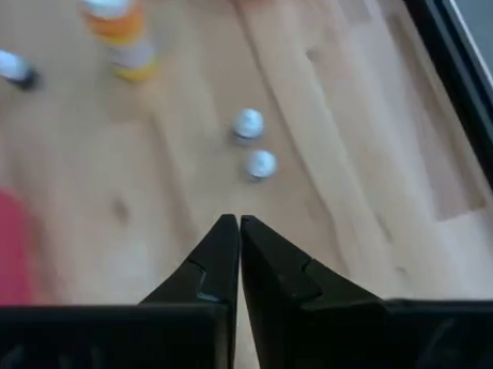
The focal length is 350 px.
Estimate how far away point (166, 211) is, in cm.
27.1
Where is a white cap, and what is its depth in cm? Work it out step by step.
Position in the image: (107, 3)
Edge pixels: (80, 1), (132, 1)
Span in the image = 132 - 80 = 52 px
Actual span ~ 3.1 cm
Distance = focal length * actual span / span in the image = 350 * 3.1 / 52 = 20.9 cm
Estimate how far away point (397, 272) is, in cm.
26.6
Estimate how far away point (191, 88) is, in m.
0.29
